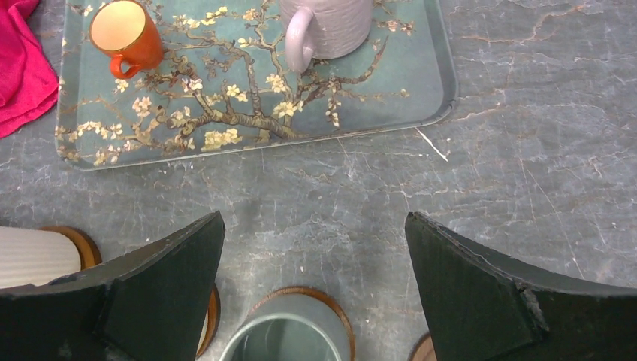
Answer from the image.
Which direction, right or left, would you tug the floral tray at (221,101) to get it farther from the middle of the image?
Left.
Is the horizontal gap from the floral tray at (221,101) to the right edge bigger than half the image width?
Yes.
